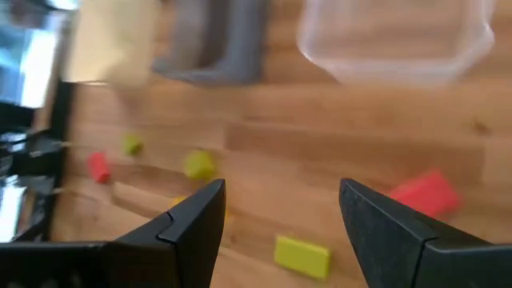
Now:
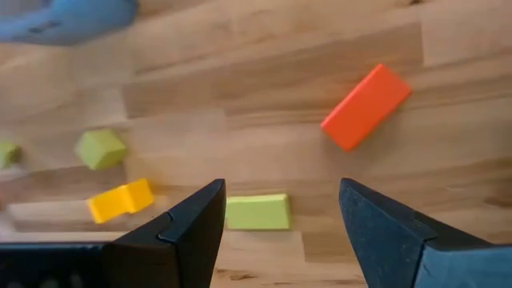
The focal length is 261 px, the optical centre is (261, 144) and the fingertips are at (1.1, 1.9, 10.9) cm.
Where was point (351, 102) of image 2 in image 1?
[403, 191]
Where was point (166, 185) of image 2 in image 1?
[234, 207]
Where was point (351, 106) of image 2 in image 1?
[402, 194]
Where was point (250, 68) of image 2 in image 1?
[330, 141]
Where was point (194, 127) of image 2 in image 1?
[272, 171]
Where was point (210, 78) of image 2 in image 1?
[297, 139]
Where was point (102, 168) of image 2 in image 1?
[193, 178]
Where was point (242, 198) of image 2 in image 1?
[291, 240]
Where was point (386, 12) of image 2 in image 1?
[455, 132]
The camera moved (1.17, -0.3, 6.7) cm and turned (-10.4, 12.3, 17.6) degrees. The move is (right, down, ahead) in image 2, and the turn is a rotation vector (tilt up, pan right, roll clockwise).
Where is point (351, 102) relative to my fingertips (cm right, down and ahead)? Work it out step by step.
Same point in image 1: (403, 191)
Lens distortion: small, but the shift is too small to rely on once the turn is undone
Depth ≈ 18.9 cm
Right of the camera = (x - centre x) × depth / focal length = (351 - 261) × 18.9 / 261 = 6.5 cm
Down from the camera = (y - centre y) × depth / focal length = (102 - 144) × 18.9 / 261 = -3.0 cm
From the fingertips = (right, down, depth) - fingertips = (6.5, -3.0, 18.9) - (1.1, 1.9, 10.9) = (5.4, -4.9, 8.0) cm
Would closing now pinch that exact spot? no
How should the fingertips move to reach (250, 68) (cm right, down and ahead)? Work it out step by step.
Same point in image 1: (330, 141)
Lens distortion: small
Corrected for the turn = (330, 141) rotated by (10.4, -12.3, -17.6) degrees = (263, 82)
Parallax in y = 82 - 68 = 14 px
Pixels from centre = 82 - 144 = -62 px
Depth = (focal length × move down - pixels from centre × move ahead) / parallax = (261 × (-0.3) - (-62) × 6.7) / 14 = (-78.3 - (-415.4)) / 14 = 337.1 / 14 = 24.1 cm
Right of the camera = (x - centre x) × depth / focal length = (250 - 261) × 24.1 / 261 = -1.0 cm
Down from the camera = (y - centre y) × depth / focal length = (68 - 144) × 24.1 / 261 = -7.0 cm
From the fingertips = (right, down, depth) - fingertips = (-1.0, -7.0, 24.1) - (1.1, 1.9, 10.9) = (-2.1, -8.9, 13.2) cm
Would closing now pinch that exact spot? no
